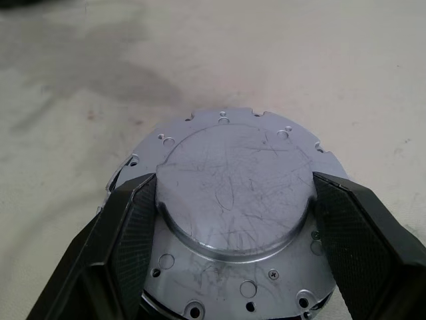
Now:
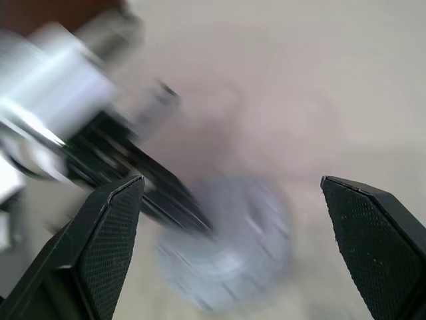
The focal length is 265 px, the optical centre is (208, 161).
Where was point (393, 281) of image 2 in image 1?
on the gripper
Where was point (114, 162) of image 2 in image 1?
out of view
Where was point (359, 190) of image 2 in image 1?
on the gripper
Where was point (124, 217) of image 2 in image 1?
on the gripper
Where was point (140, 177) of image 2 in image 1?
on the gripper
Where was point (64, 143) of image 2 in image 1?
out of view
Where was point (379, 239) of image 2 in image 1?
on the gripper
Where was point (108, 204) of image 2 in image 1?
on the gripper
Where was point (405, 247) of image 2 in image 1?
on the gripper
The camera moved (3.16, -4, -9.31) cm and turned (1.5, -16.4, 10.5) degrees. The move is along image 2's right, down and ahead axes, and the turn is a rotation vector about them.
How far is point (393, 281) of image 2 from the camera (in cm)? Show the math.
Match in image 1: it moves with the camera, so can't triangulate
Depth ≈ 6.2 cm
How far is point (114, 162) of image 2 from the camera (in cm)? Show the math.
Match in image 1: out of view, so can't triangulate
Depth ≈ 14.8 cm
